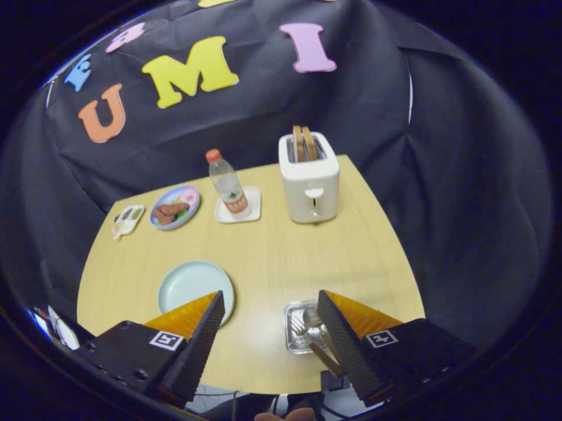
Weighing the table @ (267, 251) against the white toaster @ (308, 178) for camera distance, the nearer is the white toaster.
The real width of the white toaster @ (308, 178) is roughly 11.7 cm.
The straight-line distance between the pale green plate @ (188, 282) and the white toaster @ (308, 178) is 39.1 cm.
